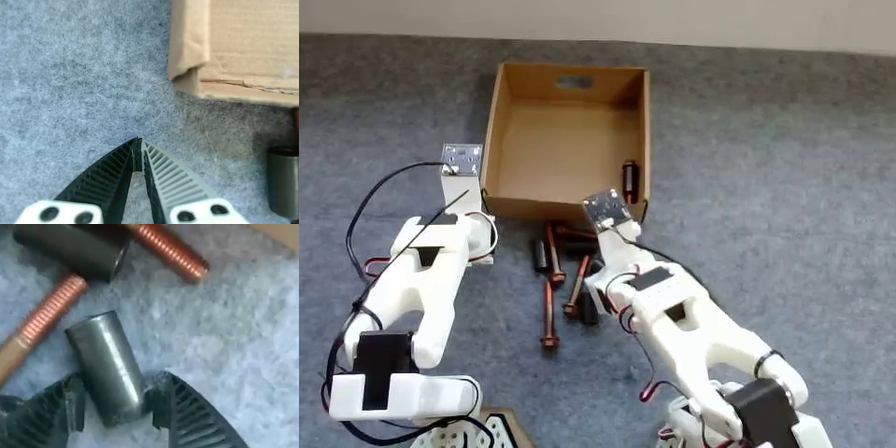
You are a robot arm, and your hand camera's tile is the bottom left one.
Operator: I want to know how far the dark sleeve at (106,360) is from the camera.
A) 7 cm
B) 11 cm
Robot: B
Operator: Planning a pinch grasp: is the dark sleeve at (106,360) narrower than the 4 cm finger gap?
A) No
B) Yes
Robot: B
